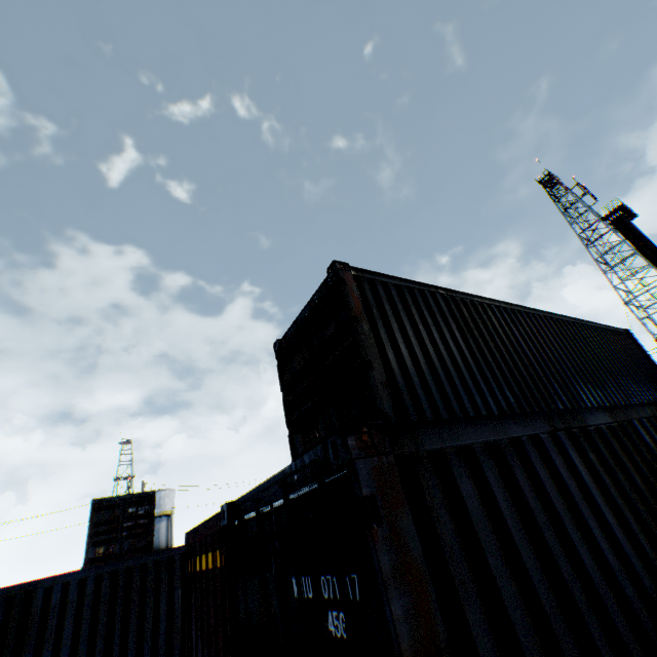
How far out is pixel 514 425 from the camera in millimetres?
2623

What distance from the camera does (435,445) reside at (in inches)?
82.3

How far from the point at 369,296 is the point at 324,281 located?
762 mm

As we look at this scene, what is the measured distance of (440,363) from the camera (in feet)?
16.8

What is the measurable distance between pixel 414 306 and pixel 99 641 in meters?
9.55

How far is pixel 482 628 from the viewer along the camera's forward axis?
1595mm

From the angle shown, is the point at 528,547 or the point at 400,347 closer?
the point at 528,547

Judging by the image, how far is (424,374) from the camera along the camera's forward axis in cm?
475

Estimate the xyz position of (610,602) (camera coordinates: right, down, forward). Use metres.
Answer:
(1.80, 1.75, 2.10)

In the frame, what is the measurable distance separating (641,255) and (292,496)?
47782 mm

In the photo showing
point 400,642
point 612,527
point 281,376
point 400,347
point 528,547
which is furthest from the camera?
point 281,376

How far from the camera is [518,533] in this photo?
6.70ft

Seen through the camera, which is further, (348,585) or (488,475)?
(488,475)

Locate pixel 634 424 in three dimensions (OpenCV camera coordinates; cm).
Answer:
(356, 112, 382)

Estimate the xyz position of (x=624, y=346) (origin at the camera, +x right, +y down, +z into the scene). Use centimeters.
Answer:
(932, 57, 1034)

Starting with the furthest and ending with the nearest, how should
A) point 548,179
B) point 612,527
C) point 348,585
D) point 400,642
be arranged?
point 548,179 → point 612,527 → point 348,585 → point 400,642

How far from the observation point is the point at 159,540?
4538 centimetres

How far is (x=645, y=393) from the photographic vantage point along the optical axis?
349 inches

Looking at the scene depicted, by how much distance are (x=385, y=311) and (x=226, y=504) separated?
10.9 ft

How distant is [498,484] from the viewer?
219 centimetres

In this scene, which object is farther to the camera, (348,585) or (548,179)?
(548,179)

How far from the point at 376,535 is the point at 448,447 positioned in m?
0.84

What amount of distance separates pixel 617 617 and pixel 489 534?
41.8 inches
